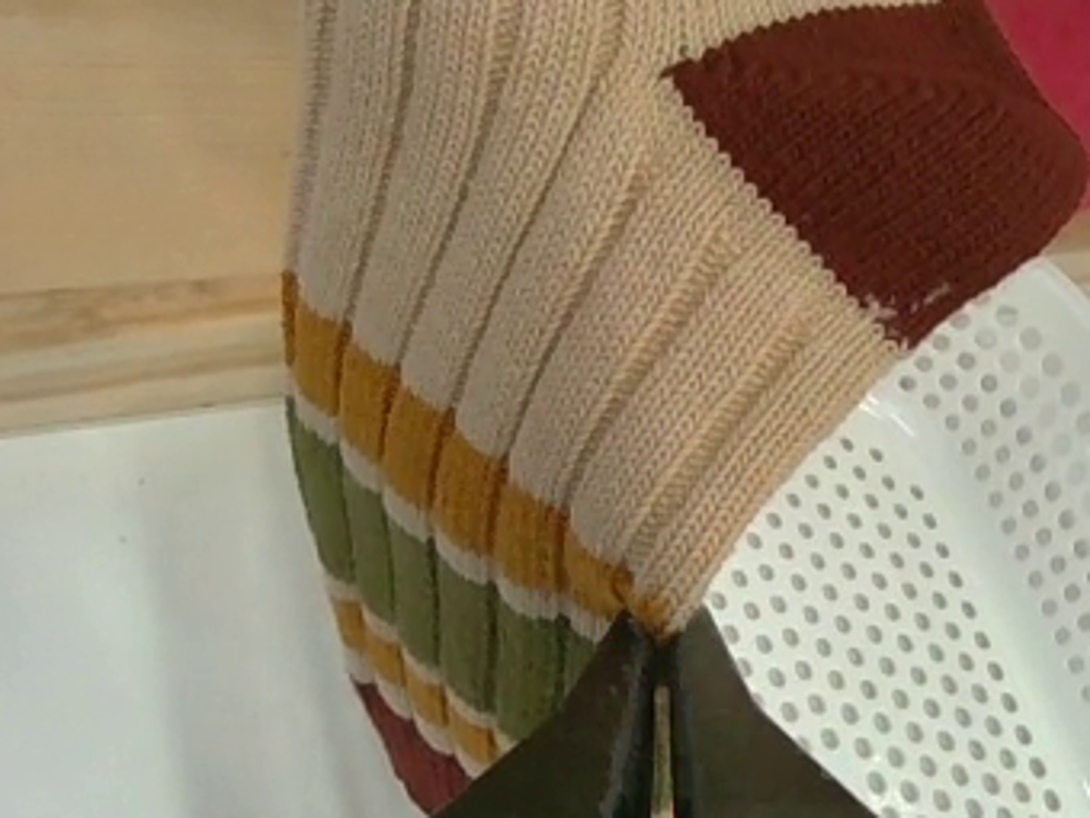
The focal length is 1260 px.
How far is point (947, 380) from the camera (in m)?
0.465
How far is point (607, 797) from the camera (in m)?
0.091
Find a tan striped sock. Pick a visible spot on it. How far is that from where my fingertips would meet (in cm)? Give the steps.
Where the fingertips would meet: pixel (655, 629), depth ≈ 14.9 cm
Tan striped sock: pixel (674, 129), depth ≈ 13.3 cm
Ahead = object depth - fingertip depth = 13.3 - 14.9 = -1.6 cm
Right of the fingertips ≈ 0.2 cm
Down from the fingertips ≈ -5.5 cm
Distance = √(ahead² + right² + down²) = √((-1.6)² + 0.2² + (-5.5)²) = 5.7 cm
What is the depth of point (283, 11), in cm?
46.6
